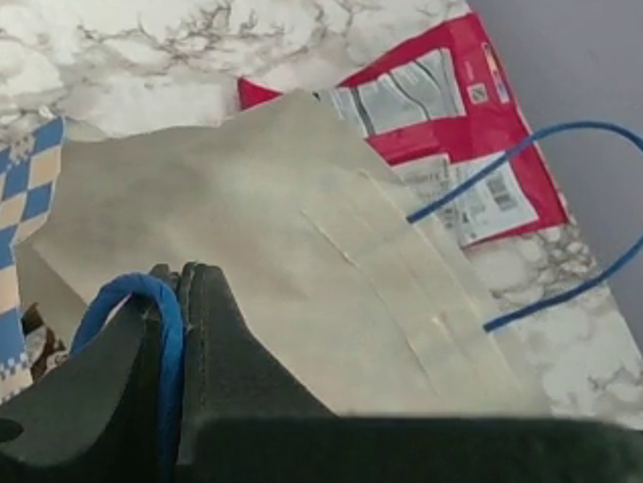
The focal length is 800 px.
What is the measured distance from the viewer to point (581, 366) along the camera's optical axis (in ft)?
2.589

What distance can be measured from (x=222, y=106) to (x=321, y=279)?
0.254 m

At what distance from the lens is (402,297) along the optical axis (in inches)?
17.79

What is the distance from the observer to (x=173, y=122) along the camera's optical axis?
61.3 centimetres

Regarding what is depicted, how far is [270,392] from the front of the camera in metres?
0.086

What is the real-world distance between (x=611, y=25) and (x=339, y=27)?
0.278m

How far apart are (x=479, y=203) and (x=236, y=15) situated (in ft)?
0.861

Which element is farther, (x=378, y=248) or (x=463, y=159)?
(x=463, y=159)

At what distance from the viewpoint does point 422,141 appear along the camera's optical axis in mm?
625

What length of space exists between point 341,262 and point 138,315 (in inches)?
13.02

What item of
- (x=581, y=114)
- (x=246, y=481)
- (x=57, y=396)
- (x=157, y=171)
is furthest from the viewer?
(x=581, y=114)

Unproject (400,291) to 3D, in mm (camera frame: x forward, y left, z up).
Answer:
(451, -42, -27)

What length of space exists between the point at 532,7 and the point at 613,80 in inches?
4.66

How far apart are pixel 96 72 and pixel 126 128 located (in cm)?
5.1

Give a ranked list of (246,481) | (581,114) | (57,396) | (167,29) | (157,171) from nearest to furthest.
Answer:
1. (246,481)
2. (57,396)
3. (157,171)
4. (167,29)
5. (581,114)

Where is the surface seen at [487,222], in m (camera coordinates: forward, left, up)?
(0.663, -0.132, 0.017)

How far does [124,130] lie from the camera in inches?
23.06

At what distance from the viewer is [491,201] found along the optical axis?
672 mm

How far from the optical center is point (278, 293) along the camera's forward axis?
1.453ft

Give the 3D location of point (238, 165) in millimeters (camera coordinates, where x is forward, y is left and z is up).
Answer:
(409, 43, 39)

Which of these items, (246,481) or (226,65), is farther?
(226,65)

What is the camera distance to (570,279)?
82.2 cm

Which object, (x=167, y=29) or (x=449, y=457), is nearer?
(x=449, y=457)
